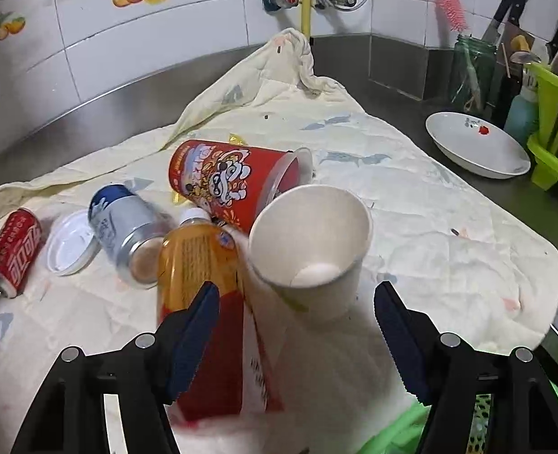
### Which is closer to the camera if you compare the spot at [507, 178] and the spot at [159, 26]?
the spot at [507, 178]

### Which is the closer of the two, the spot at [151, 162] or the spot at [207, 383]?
the spot at [207, 383]

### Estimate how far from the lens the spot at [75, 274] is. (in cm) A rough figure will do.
25 cm

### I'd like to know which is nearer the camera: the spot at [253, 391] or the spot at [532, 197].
the spot at [253, 391]

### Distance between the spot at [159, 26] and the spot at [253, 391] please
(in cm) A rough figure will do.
51 cm

